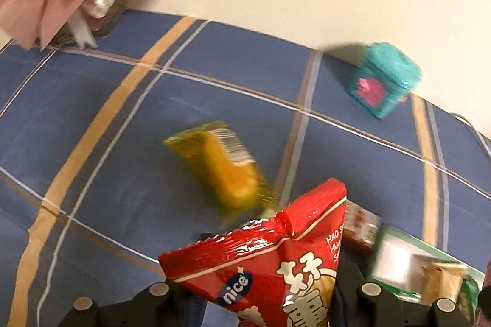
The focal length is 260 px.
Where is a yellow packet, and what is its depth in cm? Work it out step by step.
Location: (212, 149)
Edge pixels: (190, 128), (259, 205)
Size in the image = √((259 - 190)² + (205 - 128)²) = 103 px
Physical size ≈ 10.1 cm
Depth = focal length · physical size / size in the image = 260 · 10.1 / 103 = 25.5 cm
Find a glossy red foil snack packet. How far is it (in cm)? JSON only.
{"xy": [271, 272], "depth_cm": 7.8}
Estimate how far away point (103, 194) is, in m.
0.230
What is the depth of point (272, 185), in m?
0.270
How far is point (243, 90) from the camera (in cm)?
32.3
